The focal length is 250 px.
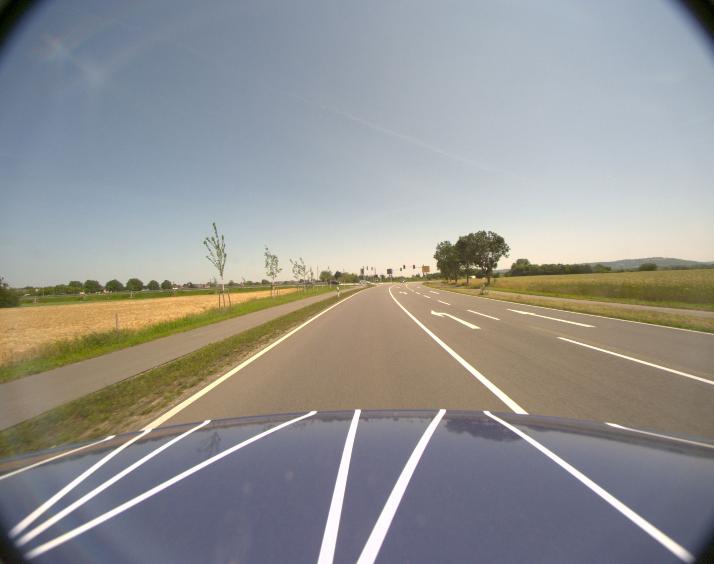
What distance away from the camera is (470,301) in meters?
18.3

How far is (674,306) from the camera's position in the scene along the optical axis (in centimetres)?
1232

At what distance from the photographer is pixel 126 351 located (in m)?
8.78

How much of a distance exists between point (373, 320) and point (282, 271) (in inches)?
789

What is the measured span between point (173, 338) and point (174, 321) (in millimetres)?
3022

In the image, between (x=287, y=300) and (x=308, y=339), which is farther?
(x=287, y=300)

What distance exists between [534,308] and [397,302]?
8.37m

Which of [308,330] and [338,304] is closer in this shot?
[308,330]

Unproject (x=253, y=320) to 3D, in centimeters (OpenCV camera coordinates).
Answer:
(-606, 204, 1448)

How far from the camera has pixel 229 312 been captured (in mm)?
18470

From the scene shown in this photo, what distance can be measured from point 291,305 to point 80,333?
40.8 ft

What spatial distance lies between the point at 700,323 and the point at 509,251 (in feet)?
120

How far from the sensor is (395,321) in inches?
394

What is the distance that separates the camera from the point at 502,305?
15102mm

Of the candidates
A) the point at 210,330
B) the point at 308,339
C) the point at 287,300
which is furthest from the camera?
the point at 287,300

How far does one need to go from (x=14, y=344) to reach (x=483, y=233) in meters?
47.3

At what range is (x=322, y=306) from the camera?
16555mm

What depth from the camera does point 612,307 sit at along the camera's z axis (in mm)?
13832

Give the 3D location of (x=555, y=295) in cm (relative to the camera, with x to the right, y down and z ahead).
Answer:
(1668, 87, 2124)

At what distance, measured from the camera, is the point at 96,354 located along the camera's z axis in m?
8.46

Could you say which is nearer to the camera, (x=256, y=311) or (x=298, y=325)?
(x=298, y=325)

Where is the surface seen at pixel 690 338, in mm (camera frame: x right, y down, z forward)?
(8701, 1406, 6574)

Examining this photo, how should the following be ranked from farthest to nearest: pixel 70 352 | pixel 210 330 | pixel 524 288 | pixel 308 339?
pixel 524 288 > pixel 210 330 > pixel 70 352 > pixel 308 339
